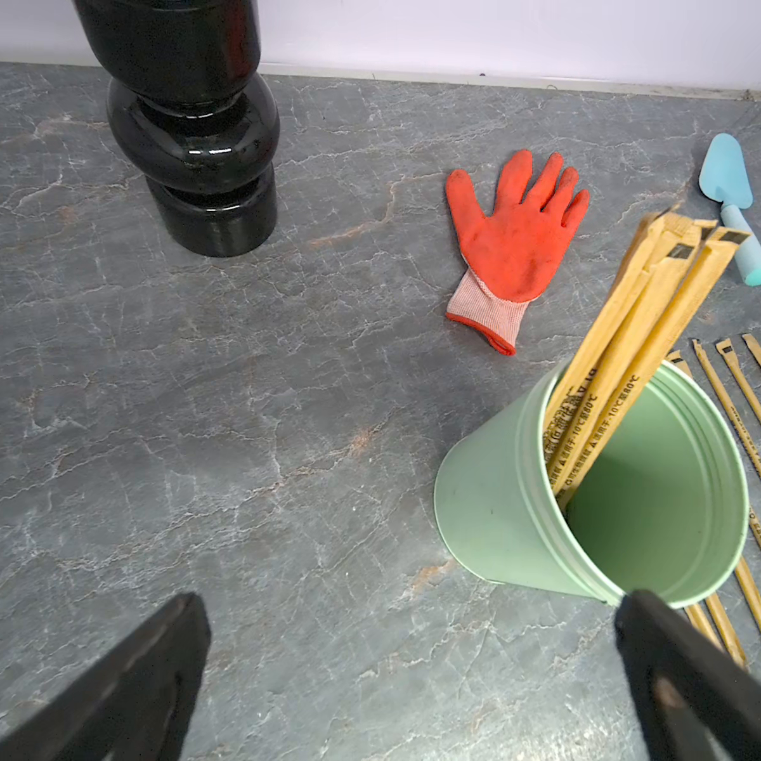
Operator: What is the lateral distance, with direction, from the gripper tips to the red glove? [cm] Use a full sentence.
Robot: Taken left-right from the claw, the red glove is located 10.1 centimeters to the right.
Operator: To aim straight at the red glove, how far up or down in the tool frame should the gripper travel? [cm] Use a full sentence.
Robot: Seen from the wrist camera, the red glove sits off the gripper axis vertically, at 0.9 centimeters up.
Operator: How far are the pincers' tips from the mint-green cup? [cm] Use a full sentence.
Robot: Right now, the mint-green cup is 19.8 centimeters from the gripper tips.
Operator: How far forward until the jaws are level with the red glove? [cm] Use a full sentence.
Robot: Along the tool axis, the red glove sits beyond the tool tip by 35.0 centimeters.
